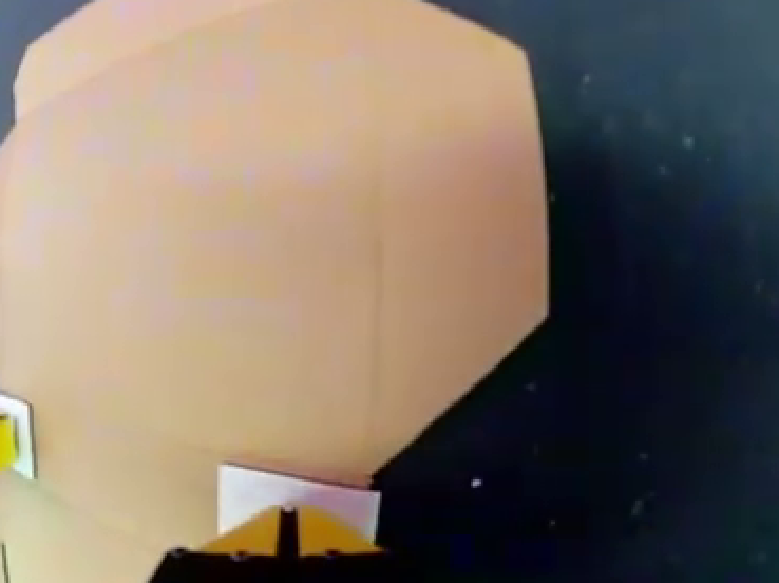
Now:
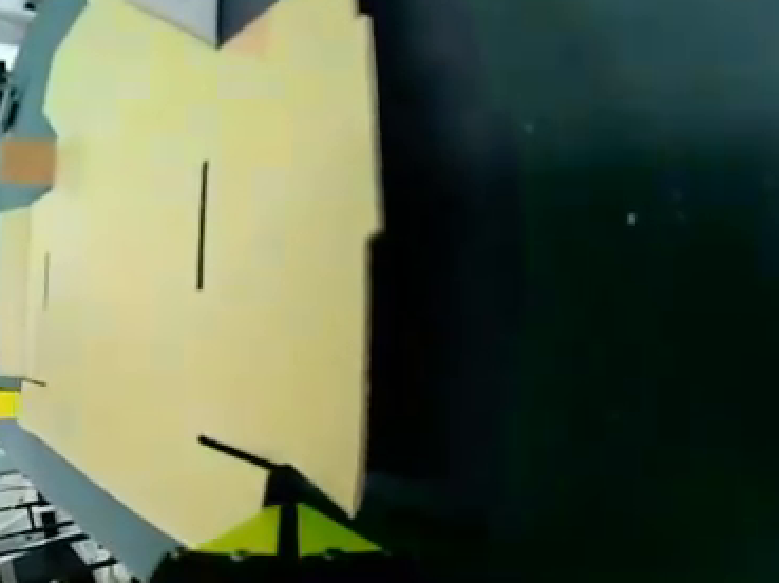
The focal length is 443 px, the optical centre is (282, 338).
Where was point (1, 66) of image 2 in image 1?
out of view
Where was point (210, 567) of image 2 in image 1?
on the gripper
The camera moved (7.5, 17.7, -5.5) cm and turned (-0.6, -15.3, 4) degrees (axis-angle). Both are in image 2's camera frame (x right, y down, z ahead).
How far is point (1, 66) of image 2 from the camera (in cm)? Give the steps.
In image 1: out of view, so can't triangulate
Estimated depth: about 104.0 cm
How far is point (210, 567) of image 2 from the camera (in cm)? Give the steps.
In image 1: it moves with the camera, so can't triangulate
Estimated depth: about 7.1 cm
